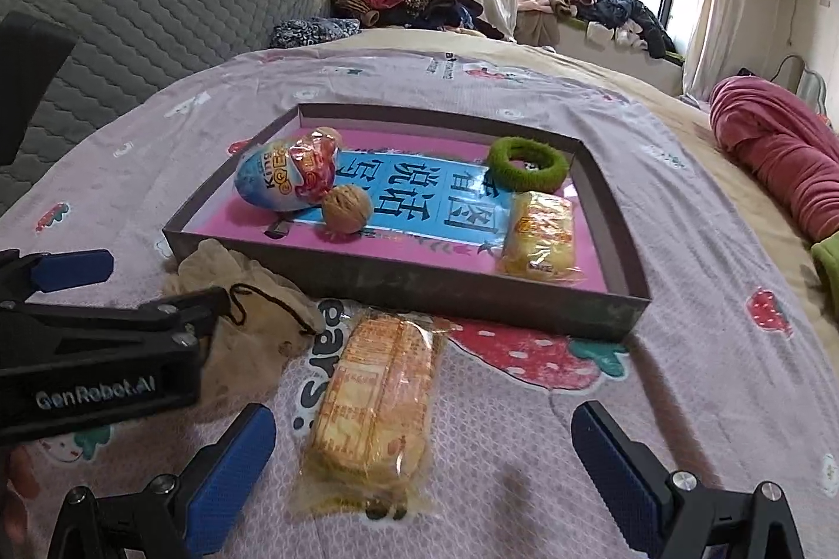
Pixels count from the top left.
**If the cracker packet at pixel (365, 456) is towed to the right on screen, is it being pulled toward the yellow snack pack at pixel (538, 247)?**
yes

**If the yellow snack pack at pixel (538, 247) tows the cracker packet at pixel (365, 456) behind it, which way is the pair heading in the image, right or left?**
right

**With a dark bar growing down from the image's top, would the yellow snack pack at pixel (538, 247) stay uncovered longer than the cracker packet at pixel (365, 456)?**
no

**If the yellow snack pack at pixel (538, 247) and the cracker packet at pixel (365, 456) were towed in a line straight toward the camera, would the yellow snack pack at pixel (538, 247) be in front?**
no

